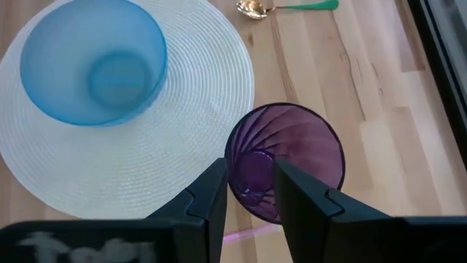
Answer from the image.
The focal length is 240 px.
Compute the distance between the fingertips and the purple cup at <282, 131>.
Distance from the claw tips to the purple cup at <282, 131> is estimated at 9.5 cm.
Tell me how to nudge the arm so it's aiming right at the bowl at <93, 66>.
Depth aside, aligning with the bowl at <93, 66> needs a move of 21.4 cm to the left and 2.2 cm up.
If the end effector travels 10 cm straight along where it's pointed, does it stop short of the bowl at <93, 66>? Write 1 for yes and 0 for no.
1
